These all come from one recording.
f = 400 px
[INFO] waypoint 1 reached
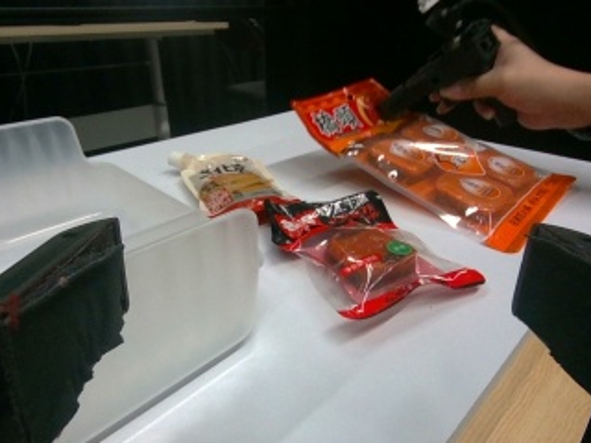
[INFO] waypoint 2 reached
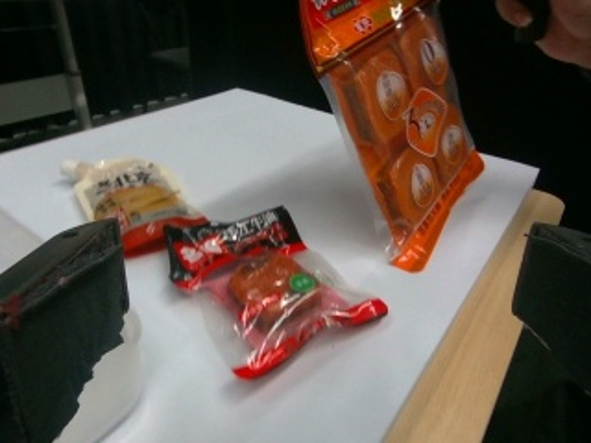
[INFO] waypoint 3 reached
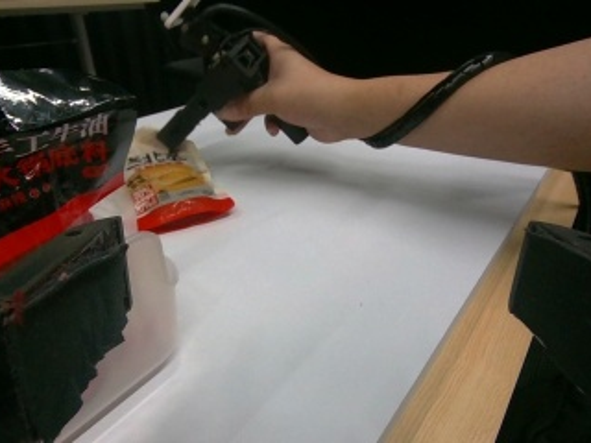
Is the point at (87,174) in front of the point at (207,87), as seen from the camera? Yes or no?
yes
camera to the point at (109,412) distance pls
7.5 inches
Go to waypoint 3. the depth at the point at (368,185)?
16.0 inches
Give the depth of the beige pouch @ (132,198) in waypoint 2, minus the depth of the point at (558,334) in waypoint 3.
10.7 inches
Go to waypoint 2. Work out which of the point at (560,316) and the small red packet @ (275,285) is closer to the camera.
the point at (560,316)
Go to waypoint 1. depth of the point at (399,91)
17.3 inches
